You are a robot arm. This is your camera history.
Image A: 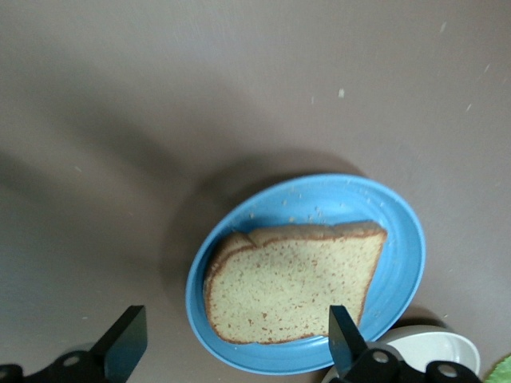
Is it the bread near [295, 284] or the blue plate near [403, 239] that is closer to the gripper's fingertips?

bread

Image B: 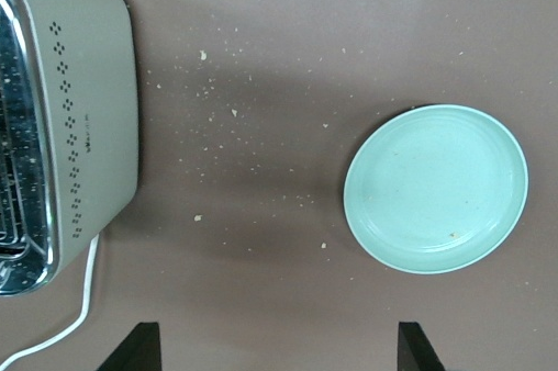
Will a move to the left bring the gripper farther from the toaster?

no

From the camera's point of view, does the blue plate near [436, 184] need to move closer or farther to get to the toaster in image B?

closer

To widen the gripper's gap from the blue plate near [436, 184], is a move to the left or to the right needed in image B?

left

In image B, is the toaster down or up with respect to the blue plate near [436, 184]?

up

